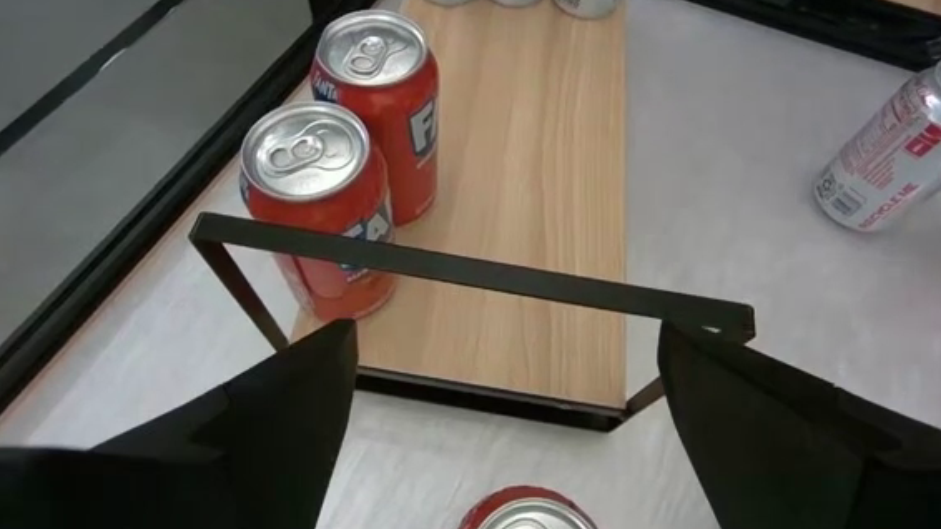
shift to point the gripper at the red can at column 373, row 65 - 0.049 m left, then 0.049 m up.
lateral move to align with the pale can at column 911, row 150 - 0.286 m right.
the pale can at column 911, row 150 distance from lens - 0.345 m.
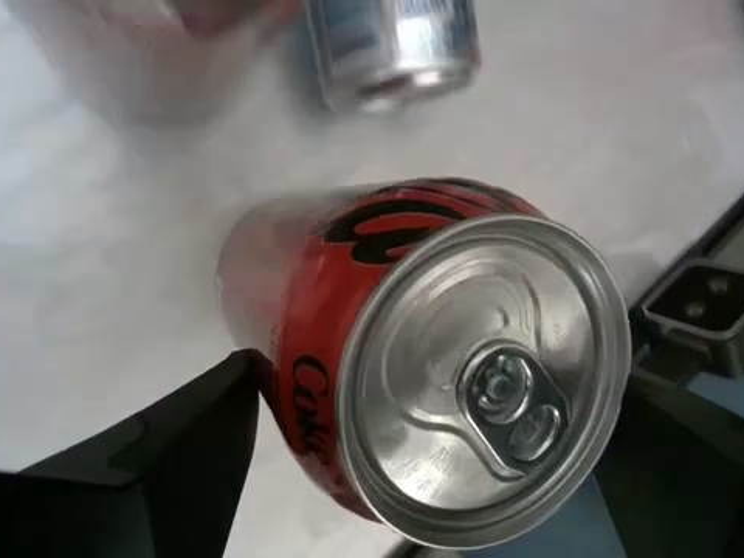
shift to point the gripper at the silver can at column 484, row 366 - 0.009 m right, then 0.017 m up.
the silver can at column 484, row 366 distance from lens - 0.077 m.
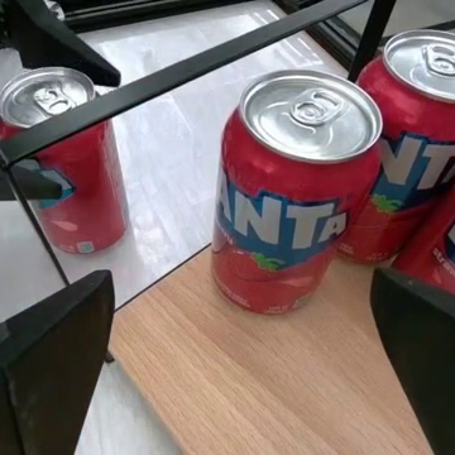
shift to point the gripper at the red Fanta can at column 298, row 168 - 0.025 m right, then 0.023 m up.
the red Fanta can at column 298, row 168 distance from lens - 0.149 m.
